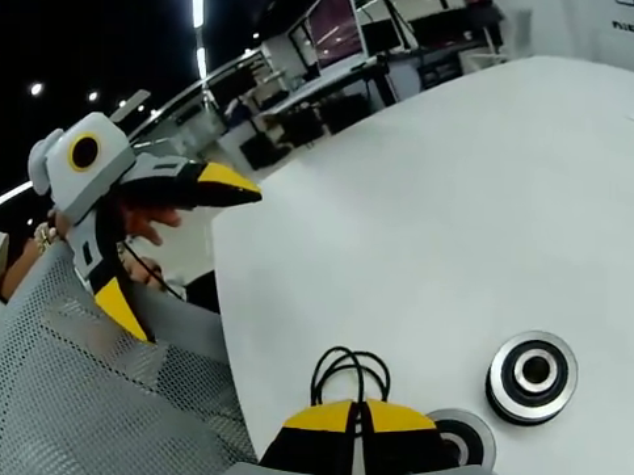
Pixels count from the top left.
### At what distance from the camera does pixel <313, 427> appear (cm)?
7.5cm.

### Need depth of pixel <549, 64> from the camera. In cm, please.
46.6cm.

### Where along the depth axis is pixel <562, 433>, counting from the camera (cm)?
5.9cm.

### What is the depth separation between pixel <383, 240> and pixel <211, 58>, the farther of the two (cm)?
387.3cm.

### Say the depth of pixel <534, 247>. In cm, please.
13.9cm.

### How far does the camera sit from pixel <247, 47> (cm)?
426.6cm.

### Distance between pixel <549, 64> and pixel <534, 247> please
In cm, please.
79.6cm.

